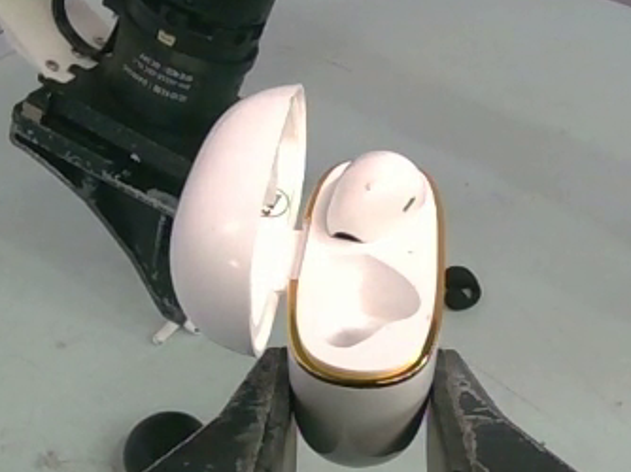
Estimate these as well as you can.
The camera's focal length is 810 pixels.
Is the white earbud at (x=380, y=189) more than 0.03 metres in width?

No.

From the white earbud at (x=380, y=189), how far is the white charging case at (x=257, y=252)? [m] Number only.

0.029

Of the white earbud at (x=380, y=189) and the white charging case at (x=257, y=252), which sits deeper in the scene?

white earbud

